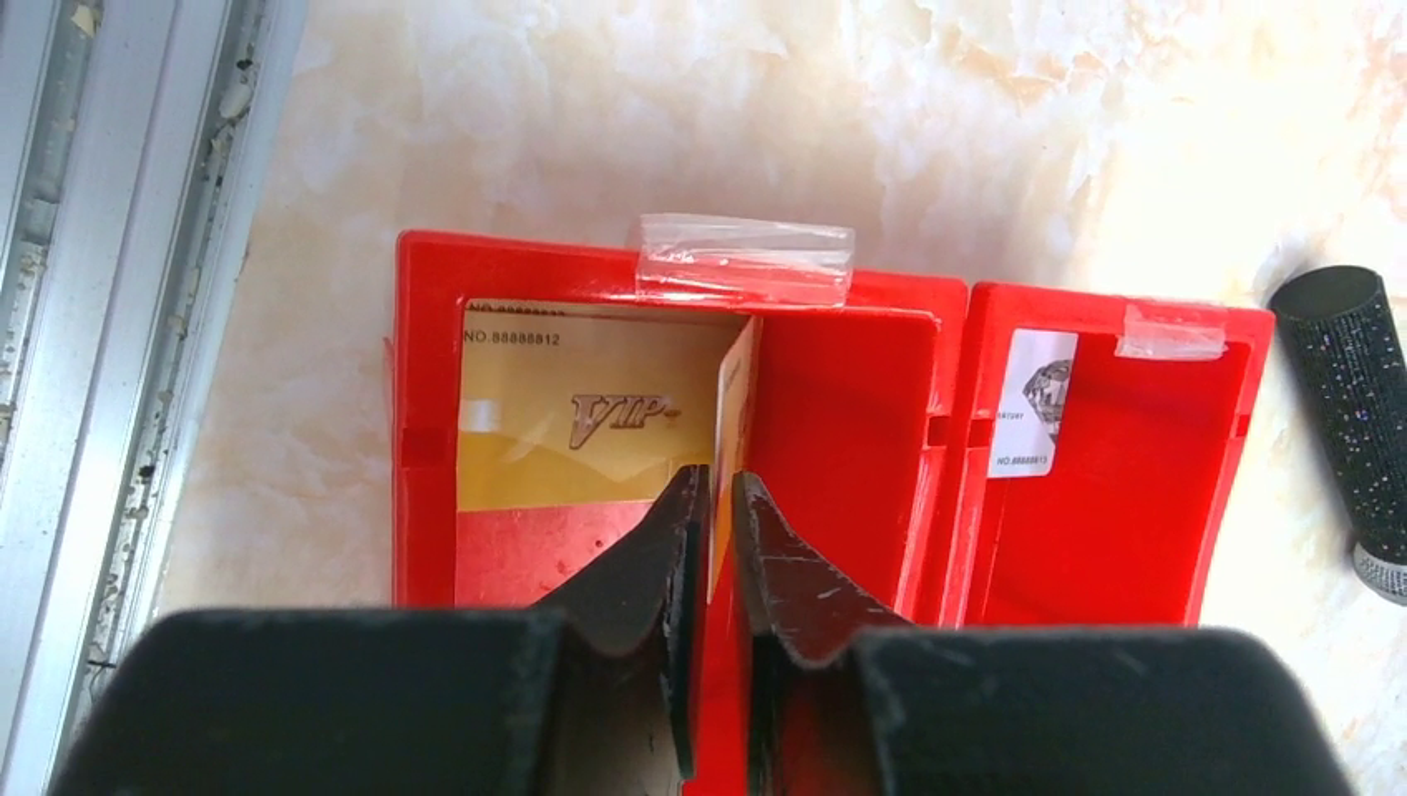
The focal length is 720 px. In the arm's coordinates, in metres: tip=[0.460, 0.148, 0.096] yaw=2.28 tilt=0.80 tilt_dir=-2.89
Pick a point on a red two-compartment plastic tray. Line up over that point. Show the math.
Red two-compartment plastic tray: at (896, 300)
Spot straight below the gripper: (620, 428)
Offset right in the picture ~ 0.040 m
Offset up in the picture ~ 0.038 m
Picture right, in the arm's axes = (cos(yaw), sin(yaw)) = (cos(2.28), sin(2.28)) = (-0.651, 0.759)
Picture up, in the arm's axes = (-sin(yaw), cos(yaw)) = (-0.759, -0.651)
Move = offset right * picture right + offset up * picture up = 0.040 * (-0.651, 0.759) + 0.038 * (-0.759, -0.651) = (-0.055, 0.006) m
Goal = tip + move = (0.460, 0.148) + (-0.055, 0.006) = (0.405, 0.154) m
Distance to move = sqrt((-0.055)**2 + 0.006**2) = 0.055 m
Already lined up (within 0.02 m)? 0.055 >= 0.02, so no
